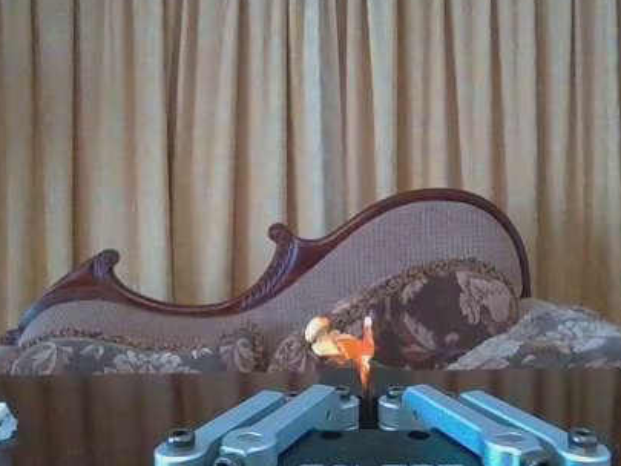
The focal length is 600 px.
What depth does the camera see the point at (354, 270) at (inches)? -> 74.1 in.
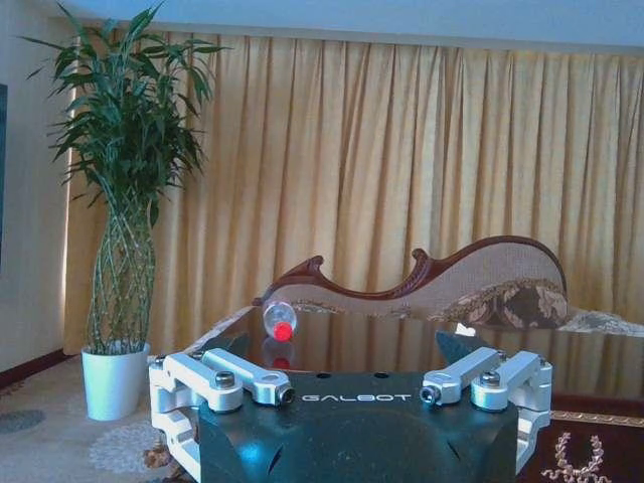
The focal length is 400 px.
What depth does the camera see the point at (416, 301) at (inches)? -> 83.8 in.
